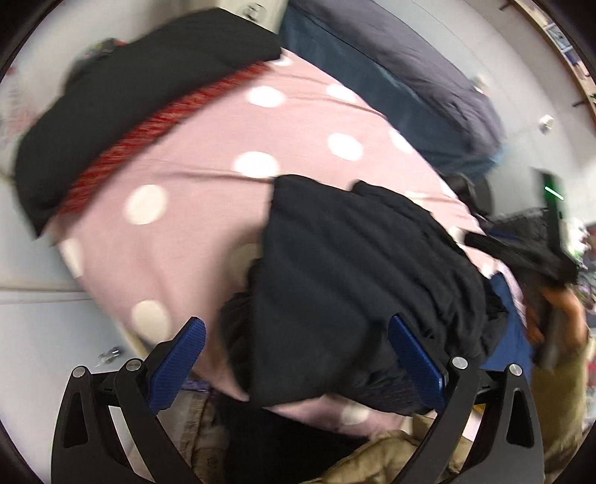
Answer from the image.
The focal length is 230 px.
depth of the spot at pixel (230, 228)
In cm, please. 34.1 cm
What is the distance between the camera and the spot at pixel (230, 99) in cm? 34.3 cm
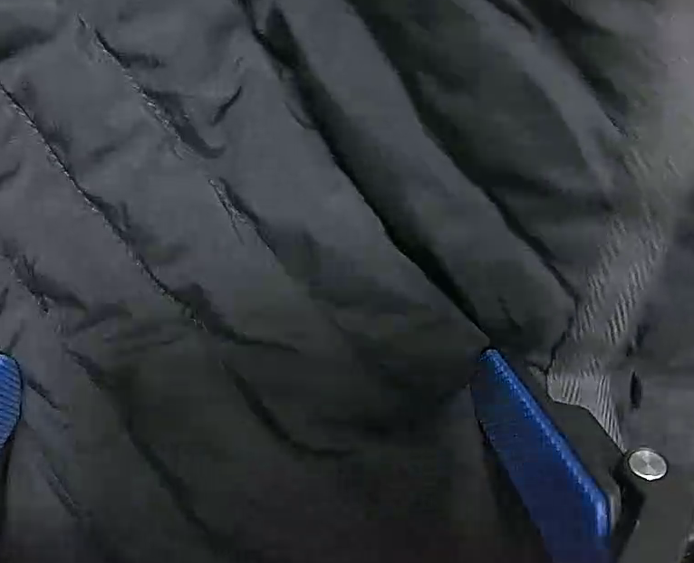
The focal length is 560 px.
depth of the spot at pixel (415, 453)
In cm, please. 12.1 cm
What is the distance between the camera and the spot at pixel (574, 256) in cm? 12.3 cm
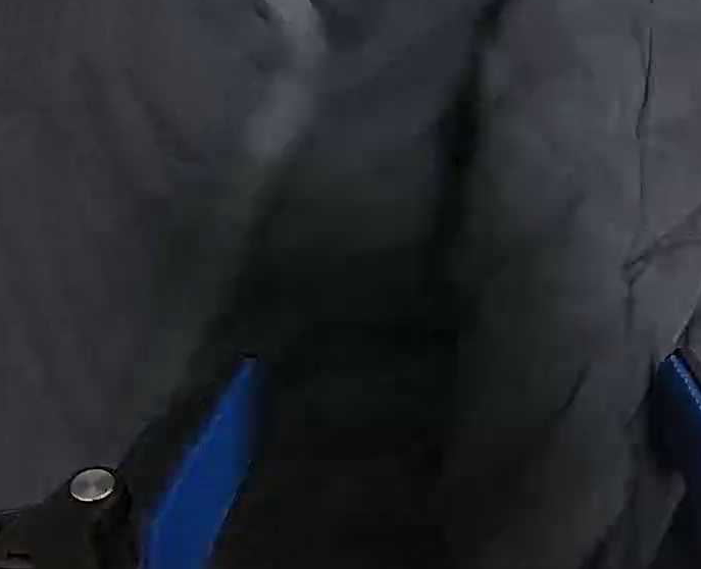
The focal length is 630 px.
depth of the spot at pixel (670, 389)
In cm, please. 10.1 cm
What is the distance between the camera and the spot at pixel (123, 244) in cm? 15.7 cm
